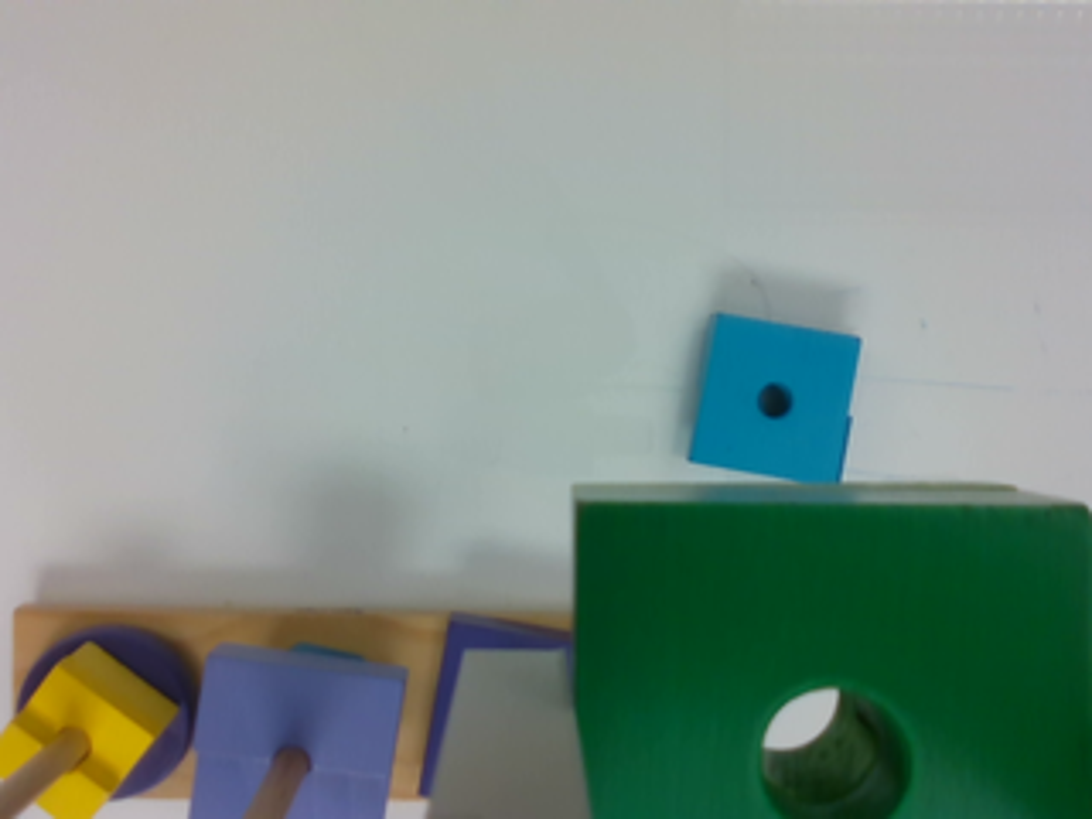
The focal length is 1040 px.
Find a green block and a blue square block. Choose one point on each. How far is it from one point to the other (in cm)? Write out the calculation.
Green block: at (929, 602), depth ≈ 10.7 cm
Blue square block: at (779, 380), depth ≈ 47.8 cm
Gap in the image plane ≈ 7.4 cm
Depth gap = 47.8 - 10.7 = 37.1 cm
Total distance = sqrt(gap in the image plane^2 + depth gap^2) = sqrt(7.4^2 + 37.1^2) = 37.8 cm
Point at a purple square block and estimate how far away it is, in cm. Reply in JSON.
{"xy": [472, 633], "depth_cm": 46.3}
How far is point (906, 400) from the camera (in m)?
0.507
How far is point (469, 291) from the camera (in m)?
0.497
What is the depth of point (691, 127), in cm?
49.9
